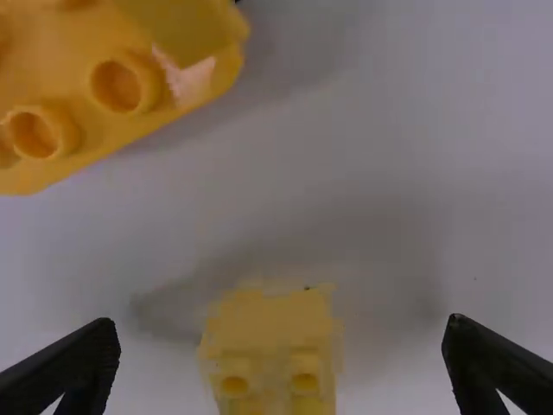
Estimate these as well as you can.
the small yellow block at 272,341 depth value = 3 inches
